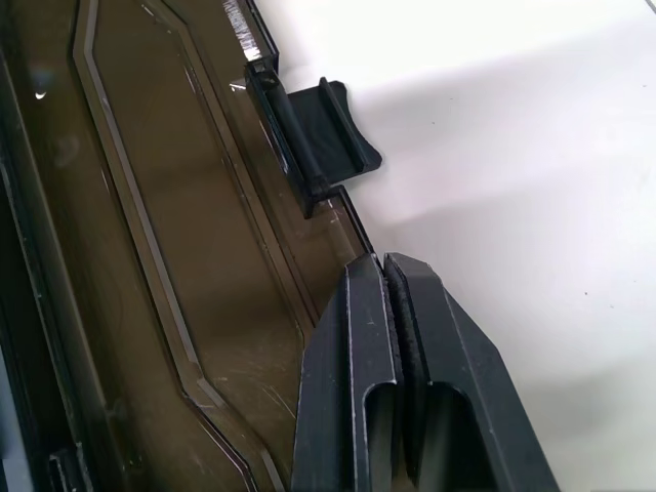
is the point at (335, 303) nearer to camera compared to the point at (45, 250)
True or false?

true

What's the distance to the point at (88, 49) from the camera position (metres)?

0.124 m

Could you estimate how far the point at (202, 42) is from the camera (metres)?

0.125 m

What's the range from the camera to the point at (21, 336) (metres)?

0.090 m

